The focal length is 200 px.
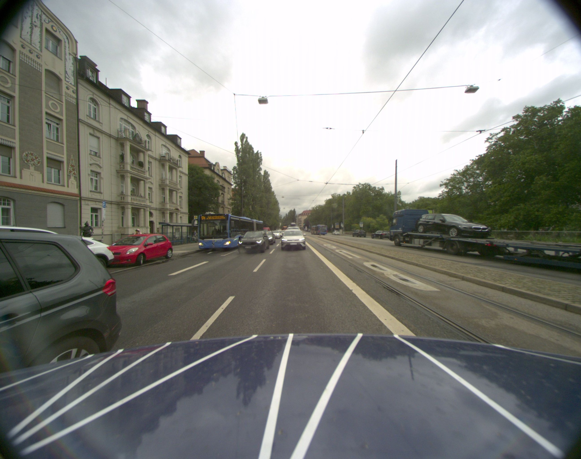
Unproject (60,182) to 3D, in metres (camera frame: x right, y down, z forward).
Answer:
(-20.63, -4.40, 18.24)

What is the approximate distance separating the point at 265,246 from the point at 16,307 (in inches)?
499

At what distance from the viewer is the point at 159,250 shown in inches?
444

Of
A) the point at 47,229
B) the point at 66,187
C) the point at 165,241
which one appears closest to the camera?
the point at 165,241

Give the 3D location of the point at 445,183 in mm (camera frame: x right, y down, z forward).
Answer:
(36854, -11550, 49003)

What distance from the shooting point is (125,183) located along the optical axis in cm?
2391

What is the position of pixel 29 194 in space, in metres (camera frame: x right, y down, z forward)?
(-20.36, -2.89, 15.82)

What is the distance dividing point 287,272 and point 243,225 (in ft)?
53.1

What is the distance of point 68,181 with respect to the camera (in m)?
18.7

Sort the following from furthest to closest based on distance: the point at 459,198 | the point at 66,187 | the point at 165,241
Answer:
the point at 459,198 → the point at 66,187 → the point at 165,241

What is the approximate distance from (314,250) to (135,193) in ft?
84.9

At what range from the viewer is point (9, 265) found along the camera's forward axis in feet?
5.20

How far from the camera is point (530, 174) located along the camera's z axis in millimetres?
37375

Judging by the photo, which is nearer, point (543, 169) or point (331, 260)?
point (331, 260)

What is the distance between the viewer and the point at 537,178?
3206cm

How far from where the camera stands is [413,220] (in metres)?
15.6

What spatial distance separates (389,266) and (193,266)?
30.0 feet

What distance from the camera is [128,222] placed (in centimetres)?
2396

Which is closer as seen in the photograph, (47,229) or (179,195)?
(47,229)

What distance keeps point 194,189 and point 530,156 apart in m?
61.3

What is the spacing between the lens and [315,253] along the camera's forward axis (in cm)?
1330

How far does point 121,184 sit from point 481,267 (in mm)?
33402

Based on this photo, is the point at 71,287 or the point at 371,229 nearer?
the point at 71,287
